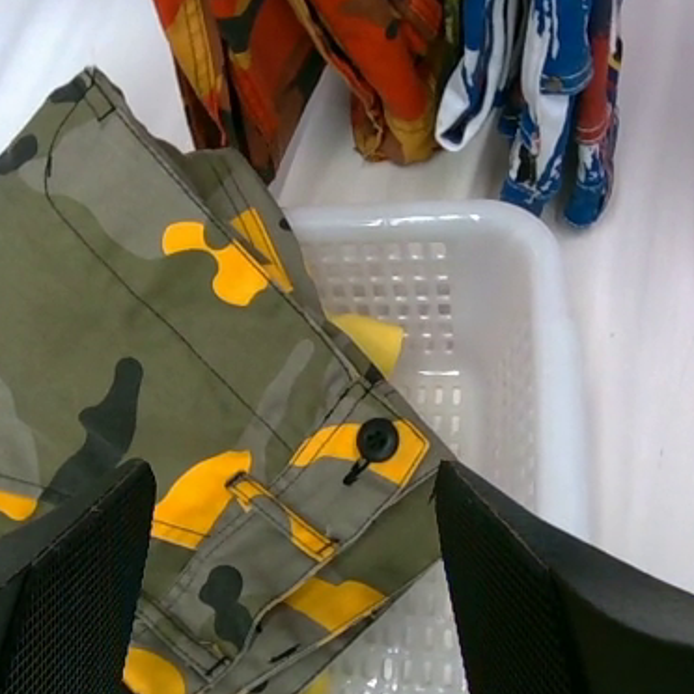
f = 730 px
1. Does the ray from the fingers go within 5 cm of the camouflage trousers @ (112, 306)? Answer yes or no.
No
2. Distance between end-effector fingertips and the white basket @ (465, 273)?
Roughly 21.8 cm
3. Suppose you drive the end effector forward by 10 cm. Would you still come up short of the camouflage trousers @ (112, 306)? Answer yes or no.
Yes
